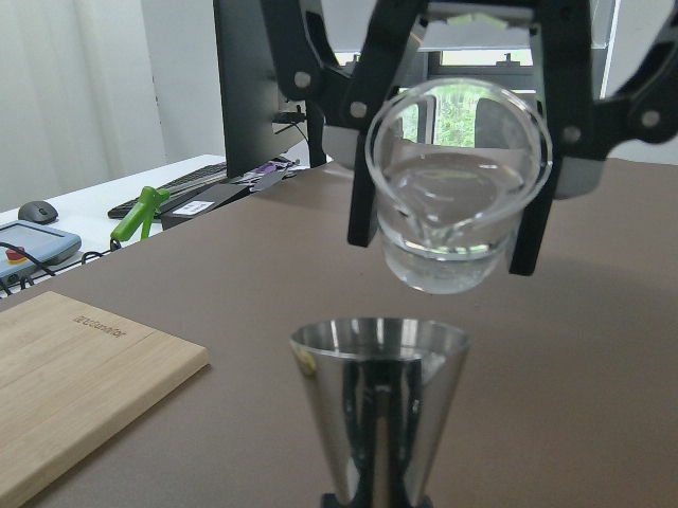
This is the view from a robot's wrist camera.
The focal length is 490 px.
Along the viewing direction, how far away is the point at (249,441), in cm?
36.1 cm
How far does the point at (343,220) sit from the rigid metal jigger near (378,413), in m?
0.686 m
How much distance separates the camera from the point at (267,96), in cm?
101.8 cm
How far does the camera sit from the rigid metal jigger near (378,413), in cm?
10.8 cm
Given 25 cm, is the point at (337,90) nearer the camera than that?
yep
